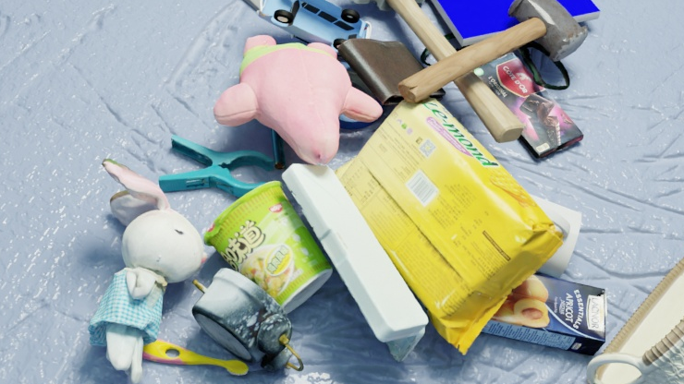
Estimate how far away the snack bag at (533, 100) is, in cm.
107.3
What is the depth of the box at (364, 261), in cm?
84.1
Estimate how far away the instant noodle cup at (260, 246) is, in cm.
85.9
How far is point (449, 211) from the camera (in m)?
0.838
